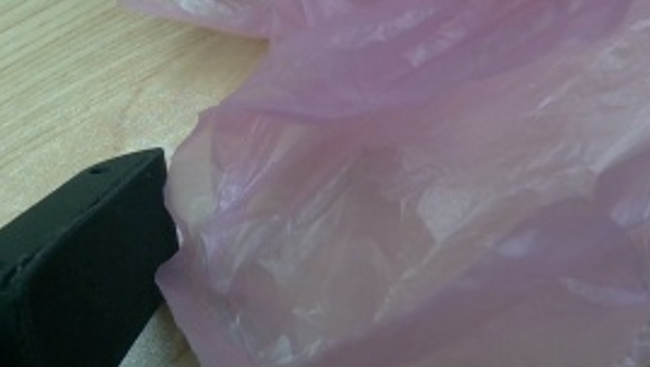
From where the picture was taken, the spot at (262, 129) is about 9.6 centimeters away.
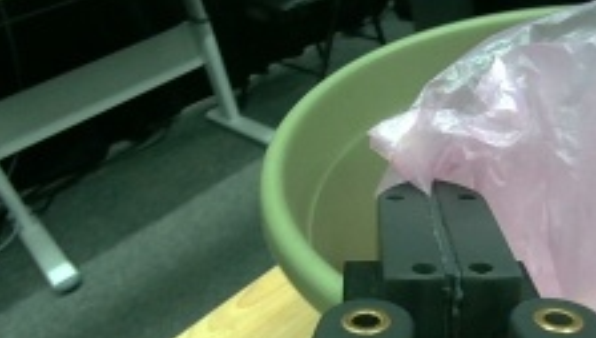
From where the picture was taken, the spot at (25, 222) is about 179.9 centimeters away.
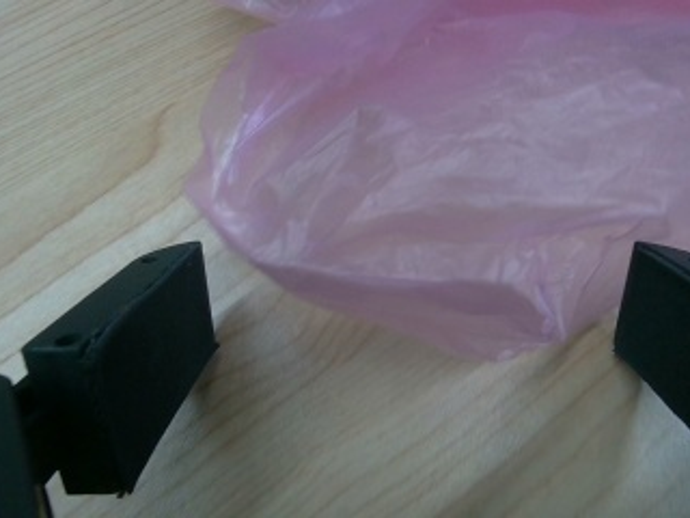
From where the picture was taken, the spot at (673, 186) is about 9.8 centimeters away.
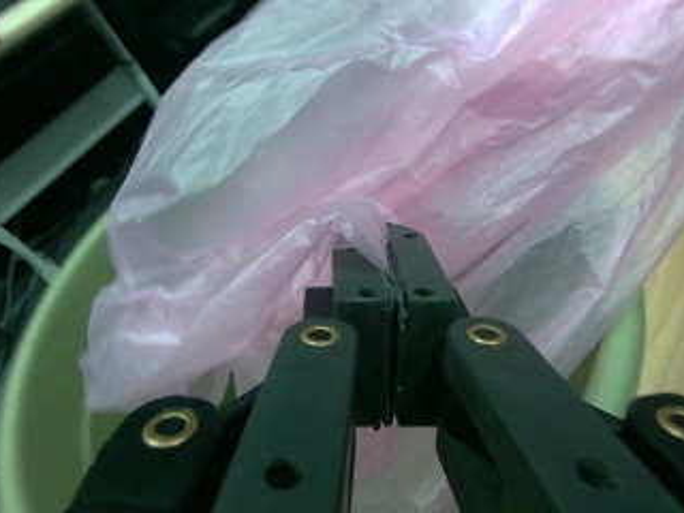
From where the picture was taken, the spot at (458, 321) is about 8.0 centimeters away.
